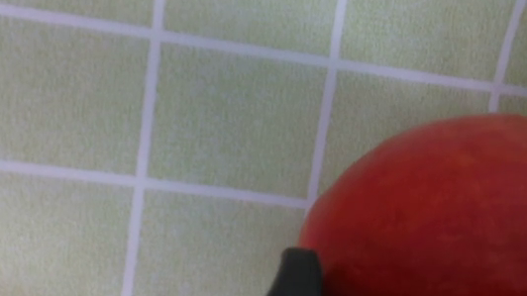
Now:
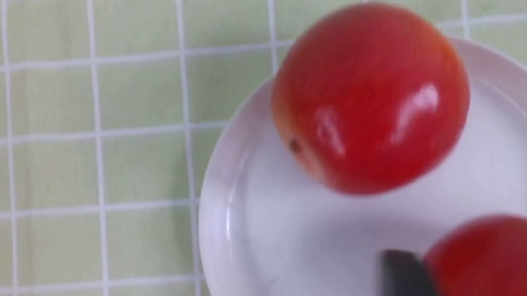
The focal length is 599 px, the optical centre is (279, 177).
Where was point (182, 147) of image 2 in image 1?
out of view
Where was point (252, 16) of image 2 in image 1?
out of view
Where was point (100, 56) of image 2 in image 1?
out of view
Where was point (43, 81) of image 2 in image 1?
out of view
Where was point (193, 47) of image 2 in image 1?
out of view
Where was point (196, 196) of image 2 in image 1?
out of view
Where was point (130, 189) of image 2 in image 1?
out of view
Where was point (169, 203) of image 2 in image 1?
out of view
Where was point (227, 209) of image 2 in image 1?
out of view
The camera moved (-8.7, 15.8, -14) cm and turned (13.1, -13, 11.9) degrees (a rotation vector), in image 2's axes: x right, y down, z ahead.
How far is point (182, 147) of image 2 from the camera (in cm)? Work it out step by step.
Same point in image 1: out of view, so can't triangulate
Depth ≈ 31.2 cm
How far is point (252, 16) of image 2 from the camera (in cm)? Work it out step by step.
Same point in image 1: out of view, so can't triangulate
Depth ≈ 31.2 cm
